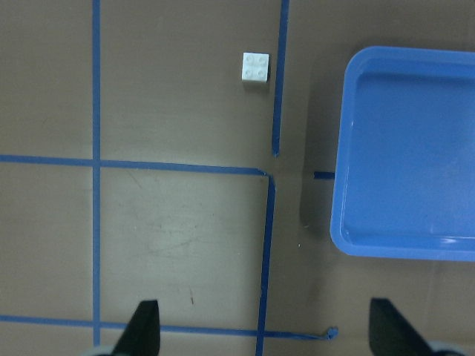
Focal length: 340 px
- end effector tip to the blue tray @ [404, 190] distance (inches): 14.8
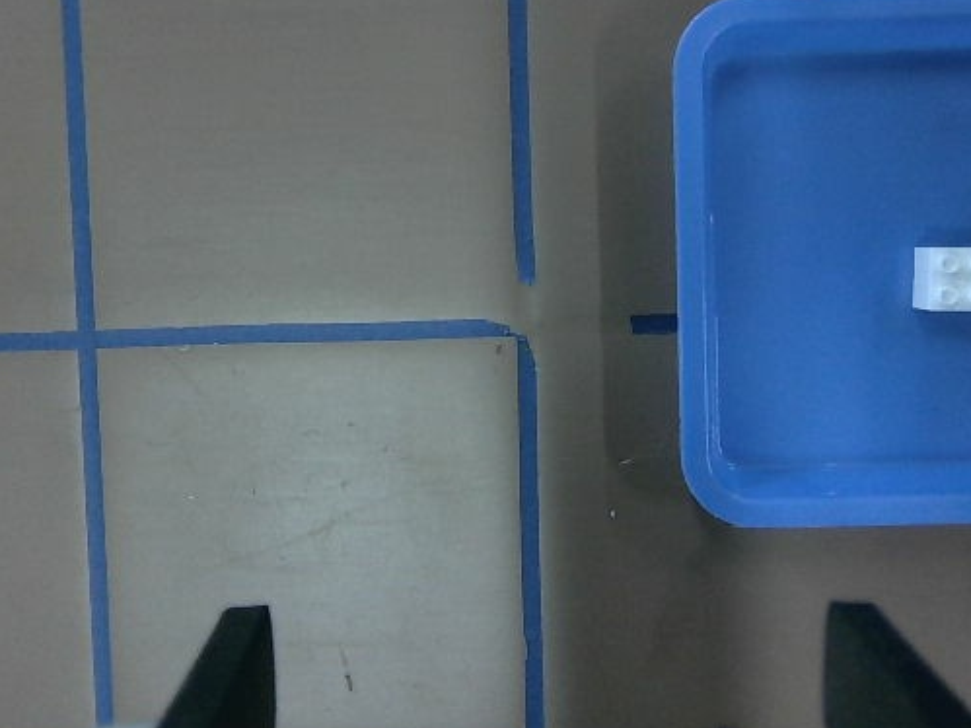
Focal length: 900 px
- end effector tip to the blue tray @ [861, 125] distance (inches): 15.4
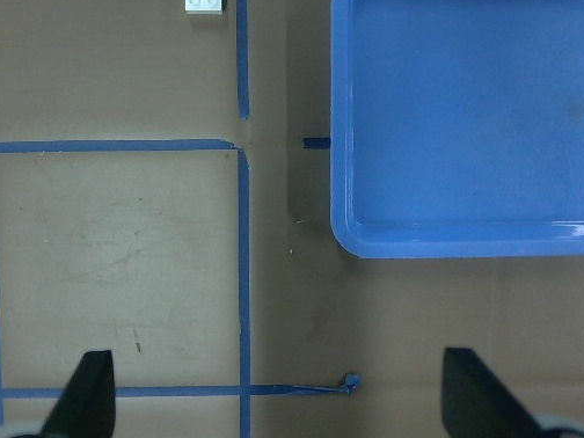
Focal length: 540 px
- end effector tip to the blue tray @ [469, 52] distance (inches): 16.3
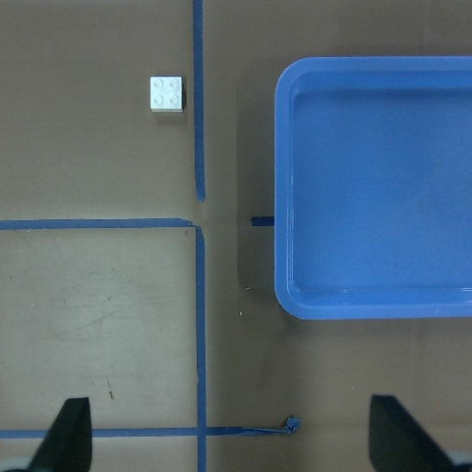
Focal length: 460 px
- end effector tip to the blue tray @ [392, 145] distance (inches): 16.3
